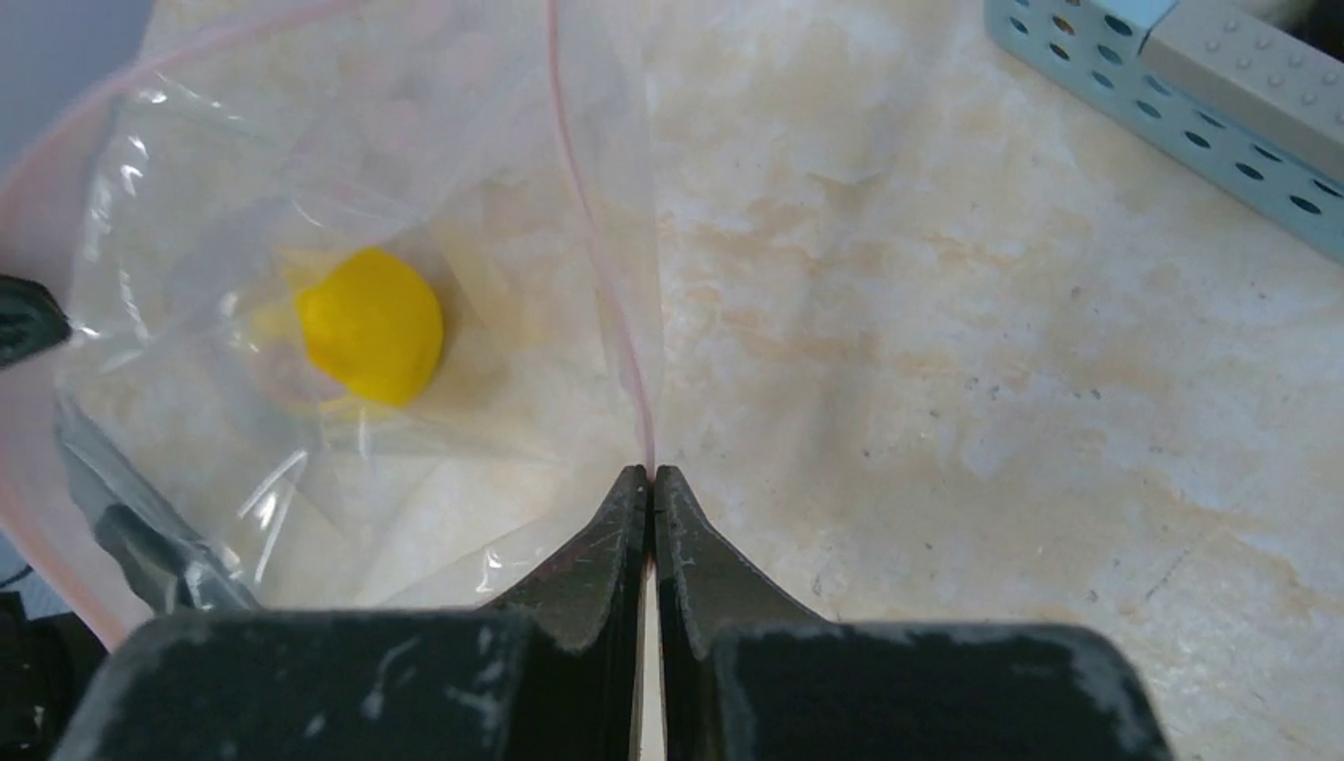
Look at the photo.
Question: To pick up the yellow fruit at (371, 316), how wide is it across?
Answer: approximately 6.0 cm

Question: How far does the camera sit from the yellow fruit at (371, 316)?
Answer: approximately 28.5 cm

